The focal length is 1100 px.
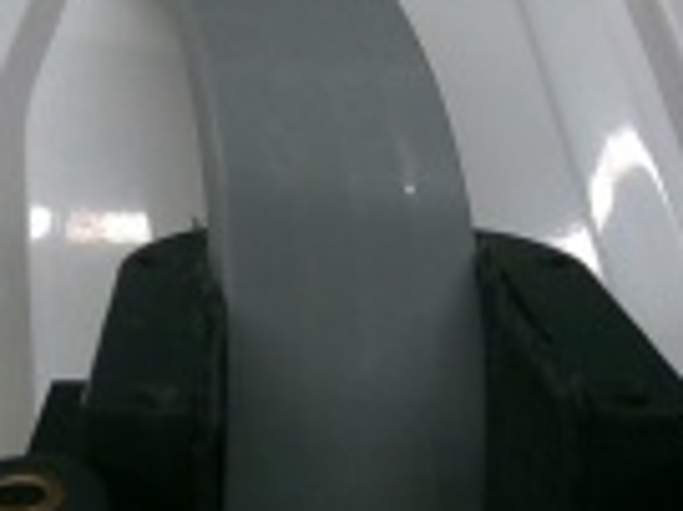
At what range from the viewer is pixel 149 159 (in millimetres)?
191

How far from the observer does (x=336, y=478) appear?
9.3 centimetres

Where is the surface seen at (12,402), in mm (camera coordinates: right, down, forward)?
(-52, 23, 169)

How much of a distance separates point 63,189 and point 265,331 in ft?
0.338

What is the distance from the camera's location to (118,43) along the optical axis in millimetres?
202

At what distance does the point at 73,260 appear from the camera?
0.181 metres

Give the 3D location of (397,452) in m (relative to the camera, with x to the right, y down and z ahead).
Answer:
(0.004, 0.017, 0.094)

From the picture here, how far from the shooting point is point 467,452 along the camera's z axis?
3.73 inches

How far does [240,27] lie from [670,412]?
0.071 metres

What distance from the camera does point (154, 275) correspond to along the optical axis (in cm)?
10.1

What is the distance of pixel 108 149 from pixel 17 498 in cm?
12.7

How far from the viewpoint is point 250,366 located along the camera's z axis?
94mm

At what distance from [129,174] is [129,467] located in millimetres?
120

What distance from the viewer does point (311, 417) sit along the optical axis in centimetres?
9.4

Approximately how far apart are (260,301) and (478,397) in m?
0.020

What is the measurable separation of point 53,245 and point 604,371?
0.401ft

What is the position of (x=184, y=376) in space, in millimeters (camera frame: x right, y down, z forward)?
(-11, 9, 79)

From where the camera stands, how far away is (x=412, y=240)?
102mm
